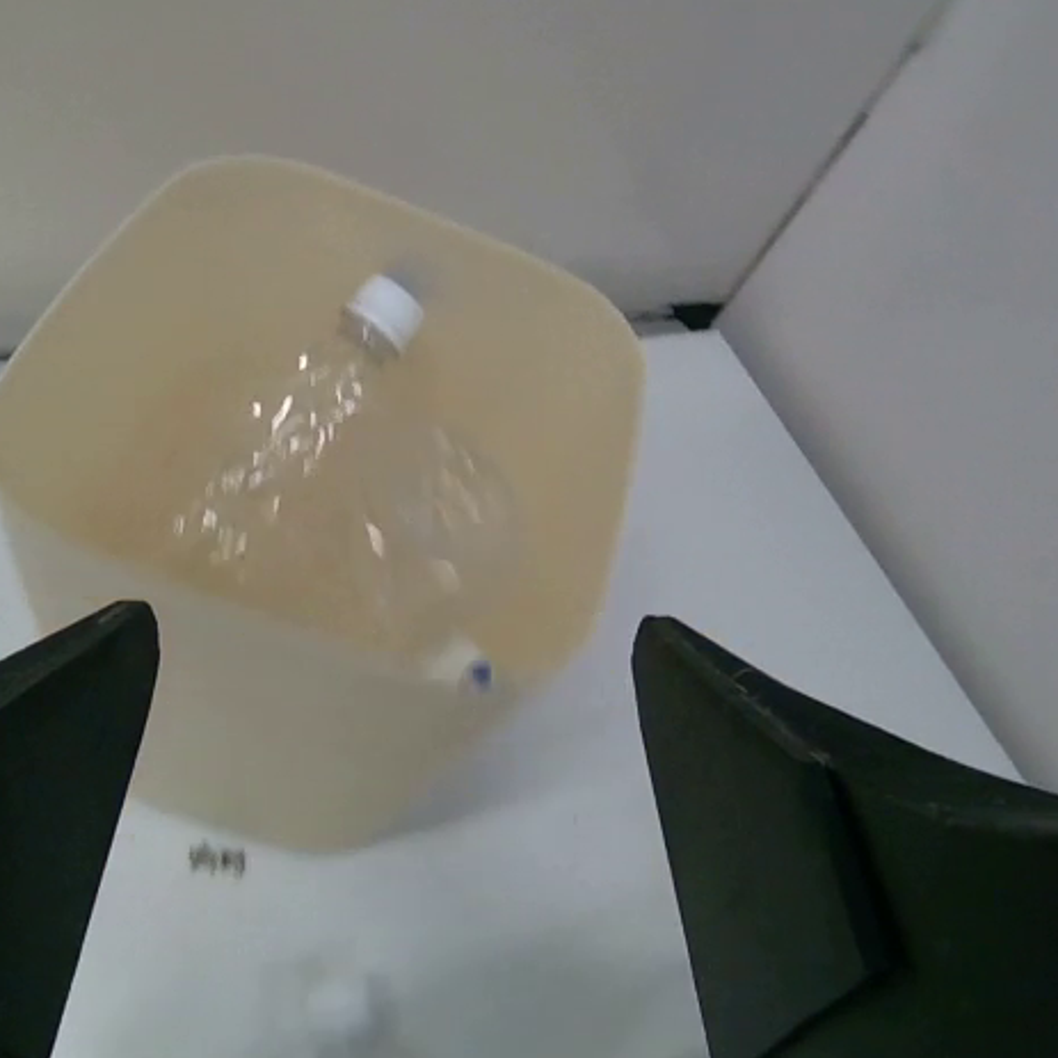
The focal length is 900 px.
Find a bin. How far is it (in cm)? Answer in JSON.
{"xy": [298, 741], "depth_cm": 32.0}
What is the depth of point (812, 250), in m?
0.756
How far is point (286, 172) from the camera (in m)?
0.363
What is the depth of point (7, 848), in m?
0.100
